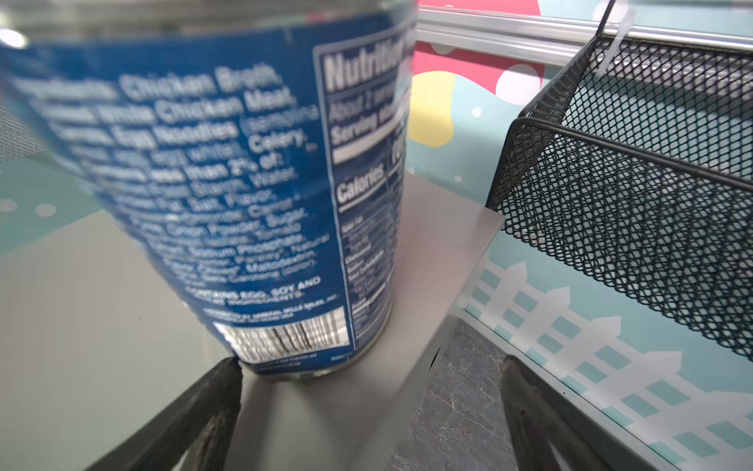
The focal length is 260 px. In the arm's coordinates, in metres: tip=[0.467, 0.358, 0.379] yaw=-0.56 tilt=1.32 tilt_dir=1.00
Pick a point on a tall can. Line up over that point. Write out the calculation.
Tall can: at (223, 116)
Where the gripper would land: (366, 390)
Gap right in the picture ≈ -0.023 m
Gap up in the picture ≈ 0.001 m
Picture right, in the arm's axes = (cos(yaw), sin(yaw)) = (cos(-0.56), sin(-0.56)) = (0.847, -0.531)
Picture up, in the arm's axes = (-sin(yaw), cos(yaw)) = (0.531, 0.847)
Move = gap right × picture right + gap up × picture up = -0.023 × (0.847, -0.531) + 0.001 × (0.531, 0.847) = (-0.019, 0.013) m
Target = tip + move = (0.467, 0.358) + (-0.019, 0.013) = (0.448, 0.371) m
Distance to move = √((-0.019)² + 0.013²) = 0.023 m
Lined up to begin with (within 0.02 m)? 0.023 ≥ 0.02, so no
